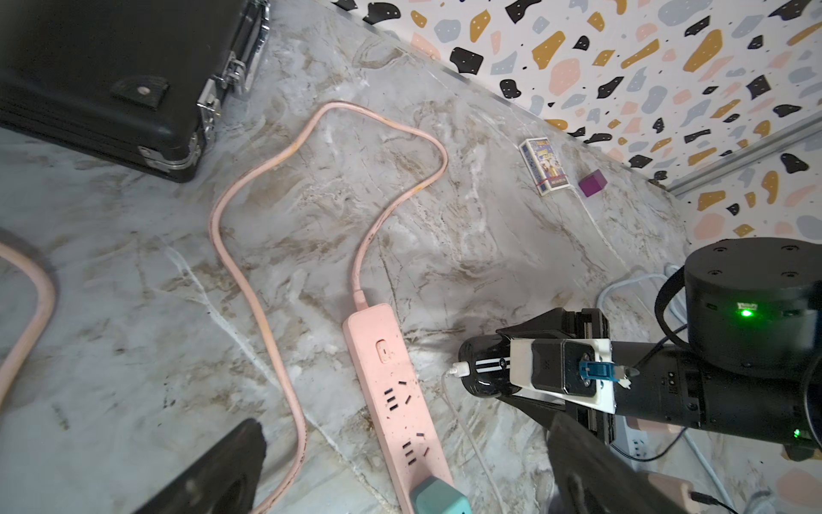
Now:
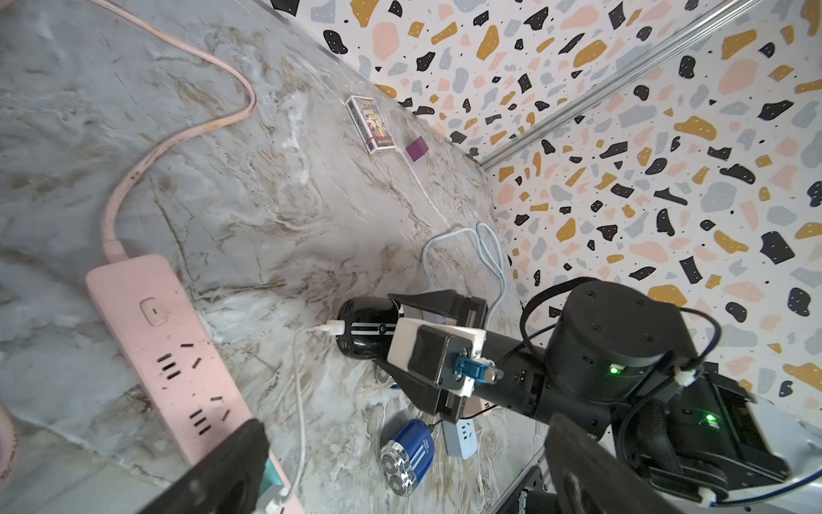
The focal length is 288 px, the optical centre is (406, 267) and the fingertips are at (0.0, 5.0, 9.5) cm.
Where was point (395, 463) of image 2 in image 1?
out of view
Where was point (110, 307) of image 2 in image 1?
[359, 345]
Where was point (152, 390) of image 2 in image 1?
[380, 418]
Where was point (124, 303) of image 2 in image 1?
[367, 342]
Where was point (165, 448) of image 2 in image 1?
[379, 465]
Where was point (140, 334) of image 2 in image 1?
[375, 369]
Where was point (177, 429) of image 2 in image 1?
[394, 455]
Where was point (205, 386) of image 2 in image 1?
[413, 422]
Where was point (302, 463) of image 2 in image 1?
[475, 512]
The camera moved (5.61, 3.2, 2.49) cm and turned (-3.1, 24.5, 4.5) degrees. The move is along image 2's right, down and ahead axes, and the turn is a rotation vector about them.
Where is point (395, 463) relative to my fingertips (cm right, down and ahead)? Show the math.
Match in image 1: out of view, so can't triangulate
Estimated depth ≈ 30.9 cm
Right of the camera ≈ -1.1 cm
Down from the camera ≈ 19.6 cm
From the fingertips = (right, down, depth) − fingertips = (-1.1, 19.6, 30.9) − (0.0, 5.0, 9.5) = (-1.1, 14.6, 21.4) cm
Would closing now pinch that exact spot? no
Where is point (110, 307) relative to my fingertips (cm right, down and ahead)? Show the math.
Match in image 1: (359, 345)
Lens distortion: small
Corrected for the turn = (359, 345) rotated by (3.1, -24.5, -4.5) degrees = (223, 350)
Parallax in x = 223 − 110 = 113 px
Pixels from centre = 223 − 406 = -183 px
Depth = (focal length × move right − pixels from centre × move ahead) ÷ parallax = (288 × 5.61 − (-183) × 2.49) ÷ 113 = (1615.68 − (-455.67)) ÷ 113 = 2071.35 ÷ 113 = 18.3 cm
Right of the camera ≈ -18.8 cm
Down from the camera ≈ 2.4 cm
From the fingertips = (right, down, depth) − fingertips = (-18.8, 2.4, 18.3) − (0.0, 5.0, 9.5) = (-18.8, -2.6, 8.8) cm
Would closing now pinch that exact spot? no
